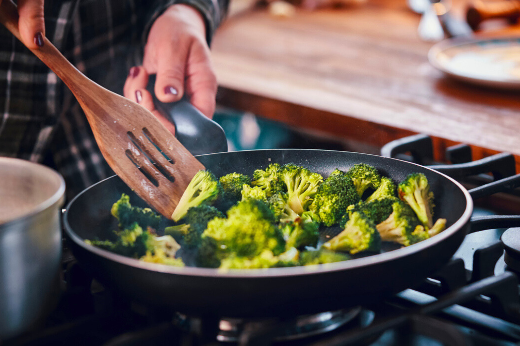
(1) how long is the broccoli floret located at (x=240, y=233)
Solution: 59 millimeters.
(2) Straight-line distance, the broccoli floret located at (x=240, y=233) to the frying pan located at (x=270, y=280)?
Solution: 79 millimeters.
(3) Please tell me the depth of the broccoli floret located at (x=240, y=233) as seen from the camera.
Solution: 557 millimeters.
